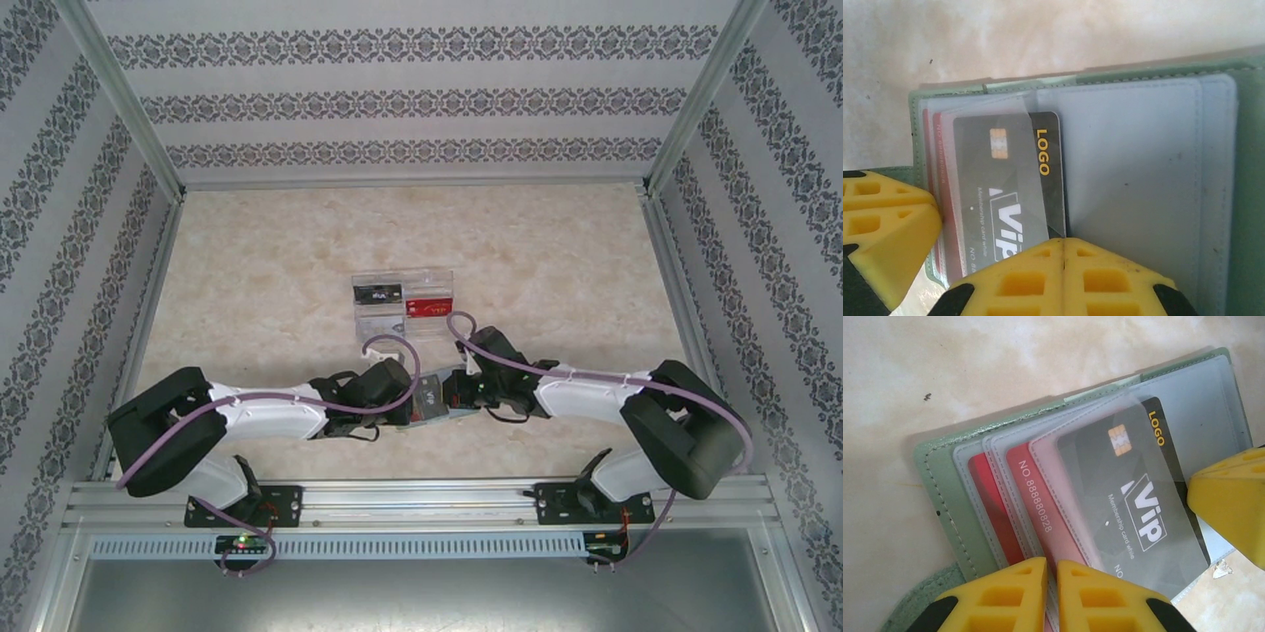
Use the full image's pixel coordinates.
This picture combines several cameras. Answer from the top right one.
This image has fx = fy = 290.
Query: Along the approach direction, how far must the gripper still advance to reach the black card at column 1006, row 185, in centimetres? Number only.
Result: 2.0
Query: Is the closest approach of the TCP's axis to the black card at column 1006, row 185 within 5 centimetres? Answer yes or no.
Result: Yes
